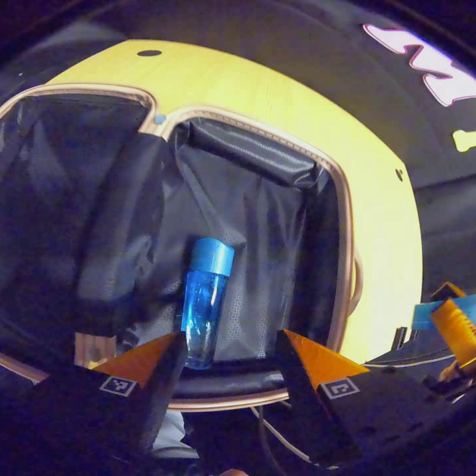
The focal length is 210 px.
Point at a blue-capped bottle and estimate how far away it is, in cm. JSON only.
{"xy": [212, 255], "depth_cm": 19.2}
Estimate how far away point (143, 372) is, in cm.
7.7
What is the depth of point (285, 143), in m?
0.208
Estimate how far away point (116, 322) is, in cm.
12.3
